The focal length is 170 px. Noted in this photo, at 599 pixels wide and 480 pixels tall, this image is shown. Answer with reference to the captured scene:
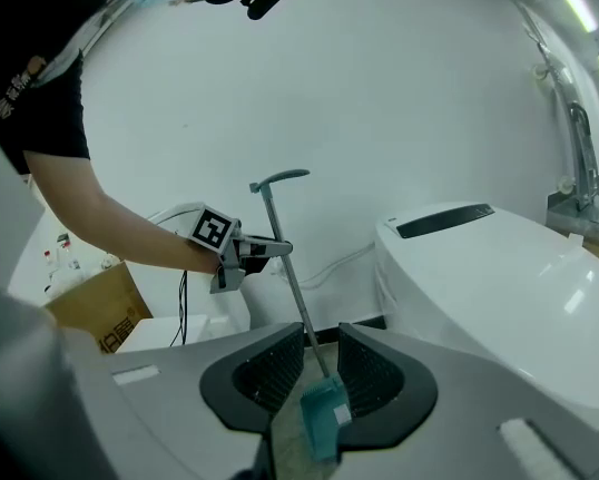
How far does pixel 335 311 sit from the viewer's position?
2.086ft

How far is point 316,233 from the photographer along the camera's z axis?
559 mm

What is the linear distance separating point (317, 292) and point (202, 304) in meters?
0.392

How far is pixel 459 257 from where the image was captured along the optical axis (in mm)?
209

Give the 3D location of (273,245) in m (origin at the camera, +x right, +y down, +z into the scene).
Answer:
(-0.053, 0.011, 0.342)

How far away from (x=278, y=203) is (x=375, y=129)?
1.307 feet

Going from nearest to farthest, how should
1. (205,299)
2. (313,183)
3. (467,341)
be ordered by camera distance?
(467,341) < (205,299) < (313,183)

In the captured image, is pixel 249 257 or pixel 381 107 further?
pixel 381 107

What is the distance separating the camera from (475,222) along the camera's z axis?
10.36 inches

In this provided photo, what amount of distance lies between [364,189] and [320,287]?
1.257 feet

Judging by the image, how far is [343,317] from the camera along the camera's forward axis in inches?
25.26

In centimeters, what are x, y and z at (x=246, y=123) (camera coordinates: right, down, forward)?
(-18.2, -38.1, 48.7)

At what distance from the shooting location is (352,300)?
2.018 feet

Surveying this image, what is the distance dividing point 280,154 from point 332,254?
374 mm

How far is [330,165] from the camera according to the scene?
0.498 metres

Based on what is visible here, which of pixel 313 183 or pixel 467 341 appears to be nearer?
pixel 467 341

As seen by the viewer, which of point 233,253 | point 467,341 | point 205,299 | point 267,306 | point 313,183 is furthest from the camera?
point 267,306

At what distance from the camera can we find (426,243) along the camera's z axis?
0.919 ft

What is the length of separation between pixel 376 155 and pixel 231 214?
525 mm

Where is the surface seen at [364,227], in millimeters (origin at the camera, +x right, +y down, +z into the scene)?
(218, -42, 536)

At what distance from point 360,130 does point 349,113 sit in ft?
0.227

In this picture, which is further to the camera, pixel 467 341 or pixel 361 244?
pixel 361 244

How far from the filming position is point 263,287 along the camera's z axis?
0.634m
